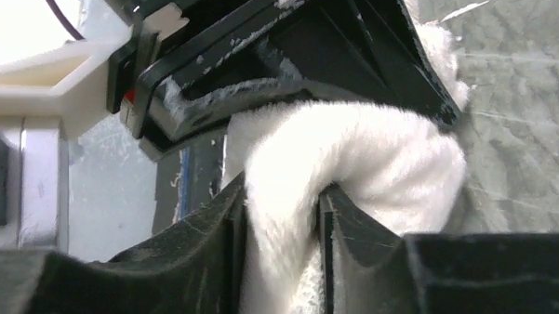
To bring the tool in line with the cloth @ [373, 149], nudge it right.
